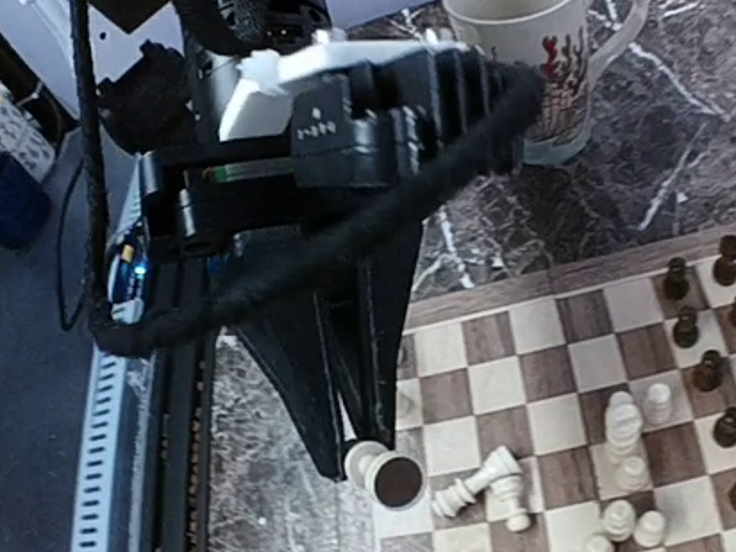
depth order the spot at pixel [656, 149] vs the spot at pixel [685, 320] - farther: The spot at pixel [656, 149].
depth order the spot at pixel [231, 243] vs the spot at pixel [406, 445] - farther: The spot at pixel [406, 445].
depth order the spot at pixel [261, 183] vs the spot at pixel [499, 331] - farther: The spot at pixel [499, 331].
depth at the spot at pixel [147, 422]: 44 cm.
